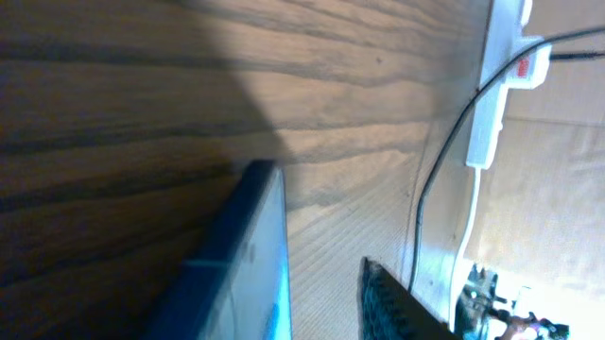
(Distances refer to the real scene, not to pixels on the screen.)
[INFO] distance between point (419, 20) and point (132, 193): 174 mm.
[INFO] depth reading for point (192, 134): 74 mm.
[INFO] point (505, 245)/point (312, 285) closer to camera: Point (312, 285).
[INFO] point (315, 24) distance from viewpoint: 102 mm.
[INFO] distant one of point (132, 193), point (353, 125): Point (353, 125).
[INFO] estimated depth of point (419, 20): 173 mm.
